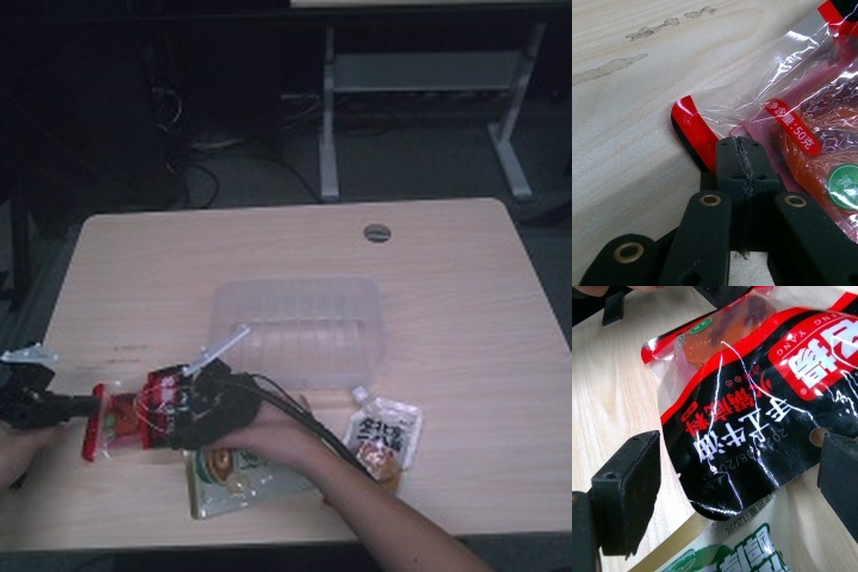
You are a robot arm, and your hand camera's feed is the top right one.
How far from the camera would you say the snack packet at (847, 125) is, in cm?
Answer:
9.5
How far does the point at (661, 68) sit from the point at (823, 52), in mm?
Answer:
73
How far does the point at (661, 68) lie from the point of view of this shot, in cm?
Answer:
12.3
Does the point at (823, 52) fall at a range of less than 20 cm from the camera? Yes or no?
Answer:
yes
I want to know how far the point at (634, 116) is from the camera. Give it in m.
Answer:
0.112
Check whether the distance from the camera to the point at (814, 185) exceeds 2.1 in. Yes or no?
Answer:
yes
